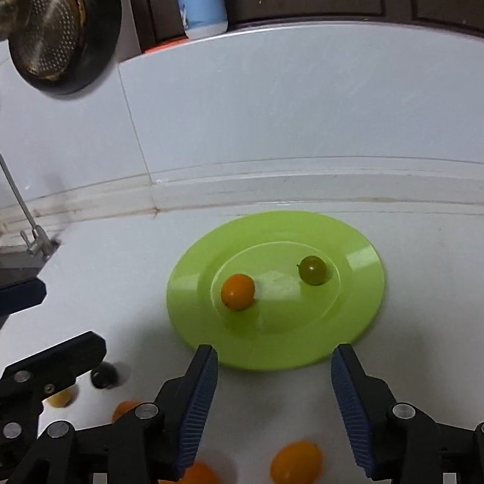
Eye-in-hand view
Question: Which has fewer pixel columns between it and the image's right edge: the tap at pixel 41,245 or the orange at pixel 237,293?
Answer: The orange.

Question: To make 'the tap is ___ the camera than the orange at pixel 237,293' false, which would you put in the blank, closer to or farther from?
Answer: Closer to.

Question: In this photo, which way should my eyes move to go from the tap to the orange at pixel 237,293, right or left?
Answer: Right.

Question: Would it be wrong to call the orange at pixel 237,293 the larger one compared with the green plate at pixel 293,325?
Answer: Yes.

